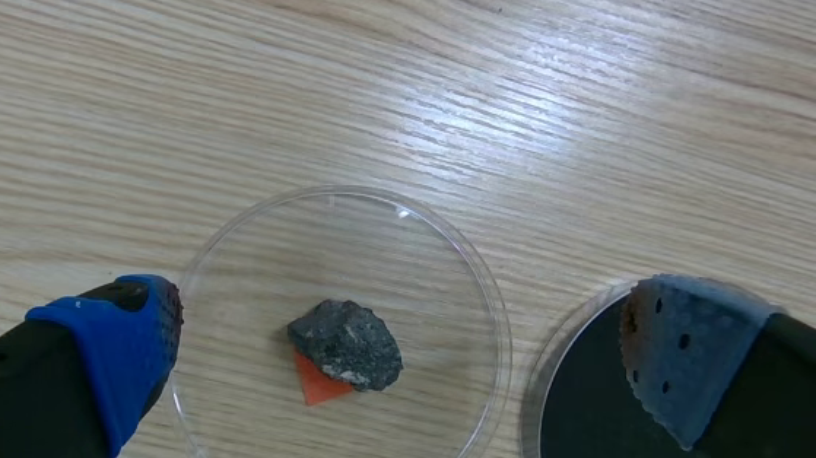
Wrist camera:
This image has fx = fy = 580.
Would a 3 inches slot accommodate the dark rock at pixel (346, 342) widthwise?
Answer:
Yep.
